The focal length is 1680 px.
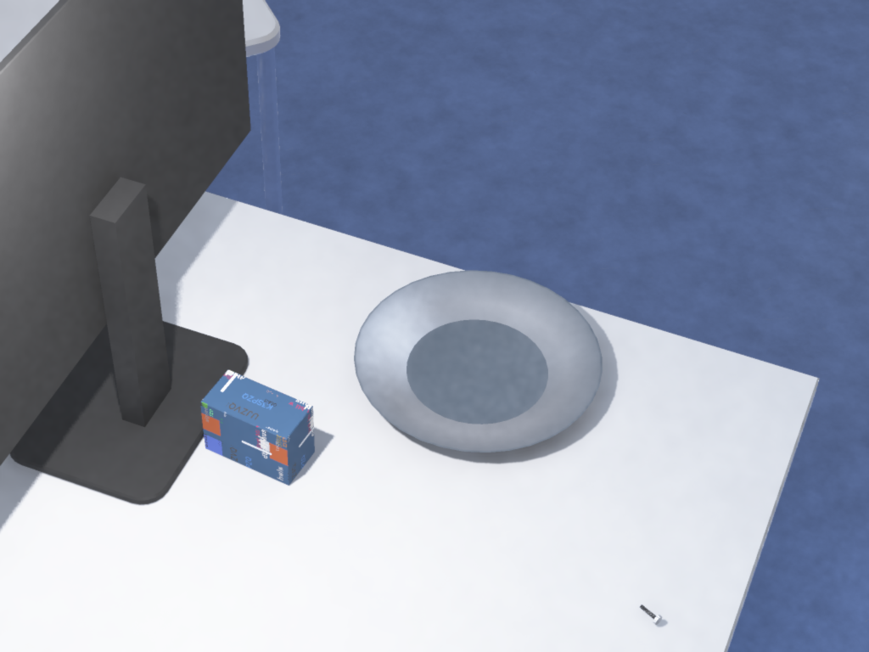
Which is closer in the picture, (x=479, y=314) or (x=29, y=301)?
(x=29, y=301)

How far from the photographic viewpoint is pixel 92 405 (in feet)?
5.466

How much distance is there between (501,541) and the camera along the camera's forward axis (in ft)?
5.172

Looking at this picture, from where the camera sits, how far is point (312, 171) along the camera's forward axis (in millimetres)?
3026

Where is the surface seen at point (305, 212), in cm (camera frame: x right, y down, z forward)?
(-22.5, -19.8, 295.0)

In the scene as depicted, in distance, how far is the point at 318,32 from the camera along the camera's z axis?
3318 millimetres

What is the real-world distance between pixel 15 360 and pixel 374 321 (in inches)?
17.32

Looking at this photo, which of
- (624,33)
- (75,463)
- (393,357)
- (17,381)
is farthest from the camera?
(624,33)

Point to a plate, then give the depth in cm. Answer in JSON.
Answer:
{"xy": [478, 361], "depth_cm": 173.0}

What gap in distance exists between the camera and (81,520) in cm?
157.9

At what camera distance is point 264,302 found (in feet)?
5.860

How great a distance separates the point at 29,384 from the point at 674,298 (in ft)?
5.165

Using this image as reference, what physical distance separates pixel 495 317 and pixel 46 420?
47.2 cm

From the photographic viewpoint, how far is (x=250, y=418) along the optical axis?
1581 millimetres

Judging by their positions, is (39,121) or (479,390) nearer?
(39,121)

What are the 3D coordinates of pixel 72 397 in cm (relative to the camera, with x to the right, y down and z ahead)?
(-35.9, 7.1, 167.2)

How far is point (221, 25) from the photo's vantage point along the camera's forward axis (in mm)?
1614

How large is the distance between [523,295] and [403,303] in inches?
5.01
